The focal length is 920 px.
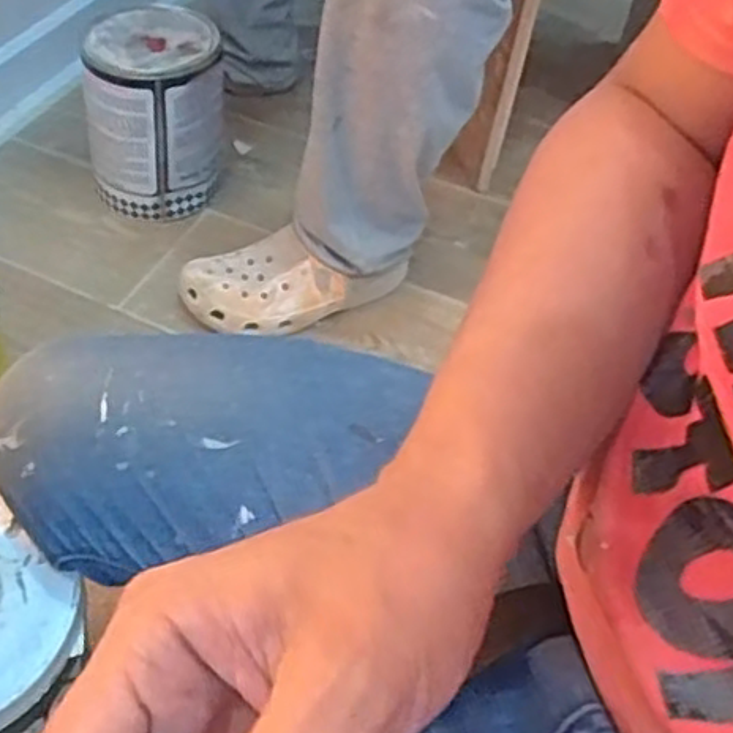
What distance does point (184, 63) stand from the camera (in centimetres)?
97.3

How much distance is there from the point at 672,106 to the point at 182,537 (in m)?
0.311

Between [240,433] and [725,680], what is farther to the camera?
[240,433]

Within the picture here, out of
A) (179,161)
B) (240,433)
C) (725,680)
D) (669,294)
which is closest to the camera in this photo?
(725,680)

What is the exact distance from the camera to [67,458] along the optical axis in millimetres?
513

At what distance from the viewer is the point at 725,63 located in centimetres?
33.6

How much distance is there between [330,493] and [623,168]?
0.696 ft

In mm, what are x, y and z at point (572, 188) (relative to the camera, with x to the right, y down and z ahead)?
(76, -68, 360)

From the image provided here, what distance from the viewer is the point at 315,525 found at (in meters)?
0.243

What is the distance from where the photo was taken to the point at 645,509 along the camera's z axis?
1.121ft

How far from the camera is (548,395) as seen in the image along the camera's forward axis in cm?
30.3

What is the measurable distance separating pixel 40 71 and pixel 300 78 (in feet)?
1.242

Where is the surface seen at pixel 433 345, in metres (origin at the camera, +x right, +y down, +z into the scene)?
(0.067, -0.026, 1.025)

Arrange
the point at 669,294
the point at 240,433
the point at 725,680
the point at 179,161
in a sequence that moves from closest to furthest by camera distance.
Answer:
the point at 725,680
the point at 669,294
the point at 240,433
the point at 179,161

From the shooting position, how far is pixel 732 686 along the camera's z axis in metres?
0.308

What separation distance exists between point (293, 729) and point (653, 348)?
0.217 metres

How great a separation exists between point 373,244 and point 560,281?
0.664m

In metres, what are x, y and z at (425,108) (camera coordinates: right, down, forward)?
(0.049, -0.235, 0.833)

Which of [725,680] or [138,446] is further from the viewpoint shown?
[138,446]

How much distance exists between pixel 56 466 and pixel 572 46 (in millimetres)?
1177

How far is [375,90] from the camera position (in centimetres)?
82.6

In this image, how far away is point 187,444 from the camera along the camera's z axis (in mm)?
496

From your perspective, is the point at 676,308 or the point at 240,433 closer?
the point at 676,308
